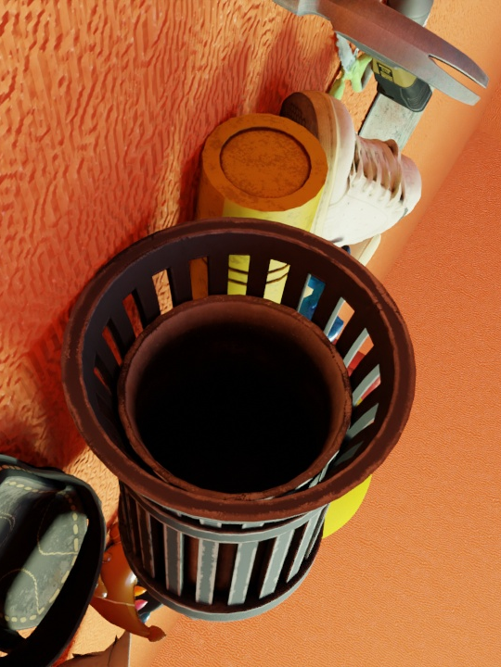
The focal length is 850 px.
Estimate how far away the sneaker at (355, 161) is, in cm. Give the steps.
Edge pixels: (312, 90), (353, 245)
Actual size across the view ≈ 11.6 cm
Size in pixels = √((353 − 312)² + (245 − 90)²) = 160 px
Distance from the camera = focal length × actual size / size in pixels = 850 × 11.6 / 160 = 61.6 cm
